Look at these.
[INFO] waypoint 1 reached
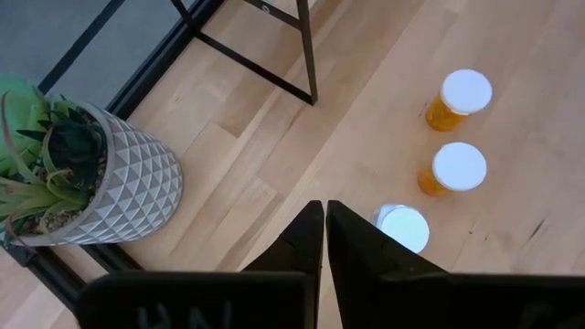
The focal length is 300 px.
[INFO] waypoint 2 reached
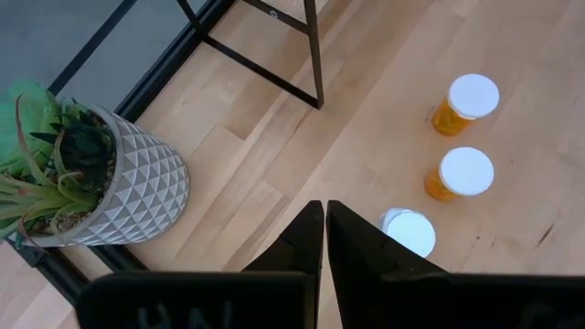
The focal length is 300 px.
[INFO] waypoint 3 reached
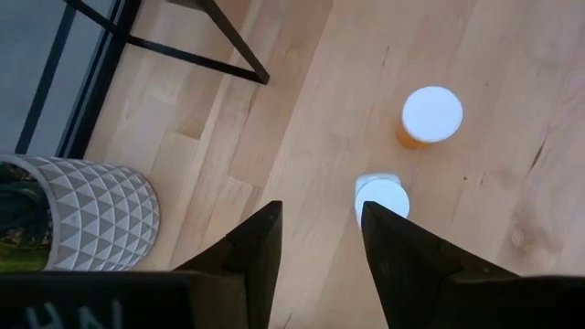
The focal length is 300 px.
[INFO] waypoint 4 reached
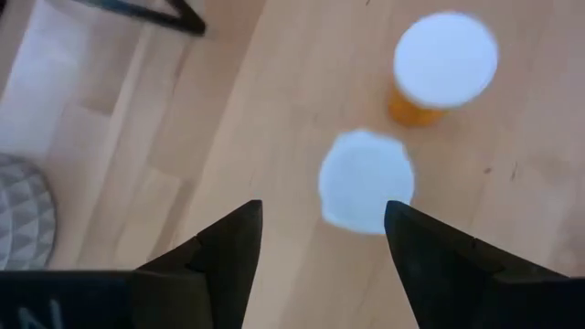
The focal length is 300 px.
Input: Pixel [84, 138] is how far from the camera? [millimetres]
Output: 241
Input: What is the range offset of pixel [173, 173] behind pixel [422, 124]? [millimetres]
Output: 30
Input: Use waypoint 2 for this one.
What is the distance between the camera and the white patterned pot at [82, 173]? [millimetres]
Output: 234
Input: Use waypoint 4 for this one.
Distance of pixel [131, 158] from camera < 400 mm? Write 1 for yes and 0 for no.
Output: 1
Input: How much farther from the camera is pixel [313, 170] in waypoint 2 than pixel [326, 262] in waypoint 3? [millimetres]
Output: 53
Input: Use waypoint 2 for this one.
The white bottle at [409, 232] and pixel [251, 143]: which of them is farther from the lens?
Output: pixel [251, 143]
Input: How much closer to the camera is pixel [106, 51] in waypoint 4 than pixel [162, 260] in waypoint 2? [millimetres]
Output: 93
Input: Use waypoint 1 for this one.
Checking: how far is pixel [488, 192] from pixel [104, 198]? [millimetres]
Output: 375
